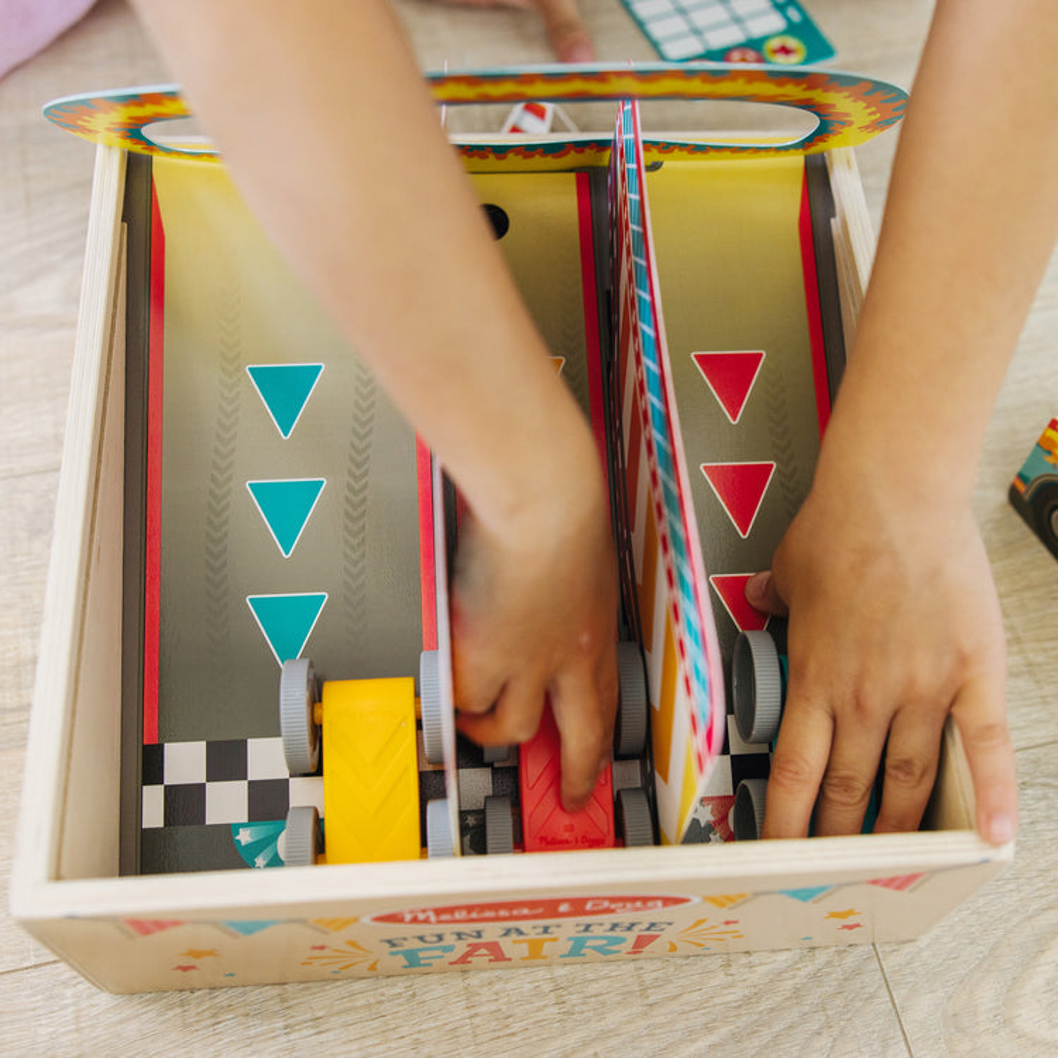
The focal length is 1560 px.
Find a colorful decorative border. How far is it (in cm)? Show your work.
Pixel: (559, 83)
Endpoints: (44, 112), (904, 105)
Apparent size = √((904 - 44)² + (112 - 105)²) = 860 px
Actual size ≈ 30.1 cm
Distance from the camera = focal length · actual size / apparent size = 1560 · 30.1 / 860 = 54.6 cm
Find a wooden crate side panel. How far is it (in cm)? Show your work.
Pixel: (500, 931)
Endpoints: (48, 945), (993, 868)
Apparent size = √((993 - 48)² + (945 - 868)²) = 948 px
Actual size ≈ 29.6 cm
Distance from the camera = focal length · actual size / apparent size = 1560 · 29.6 / 948 = 48.7 cm
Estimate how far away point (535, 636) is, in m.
0.451
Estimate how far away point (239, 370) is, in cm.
57.8
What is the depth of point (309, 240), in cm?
37.9
